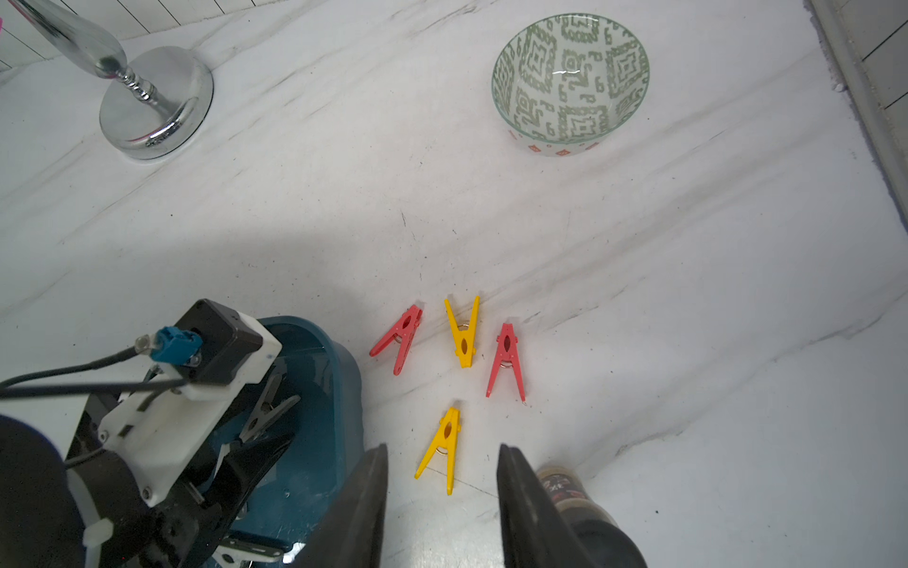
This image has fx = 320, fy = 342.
Q: What direction, left or right, puts the gripper in line with the green-patterned round bowl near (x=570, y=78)?
A: Right, judging by the image.
Q: What is the full left/right, up/down, forward/back move of the jaws toward the small round jar (millimetres)? Roughly is fine.
A: Go 72 millimeters right, 106 millimeters down and 65 millimeters forward.
Q: depth from camera for the green-patterned round bowl
In millimetres, please. Roughly is fine.
A: That's 299 millimeters.
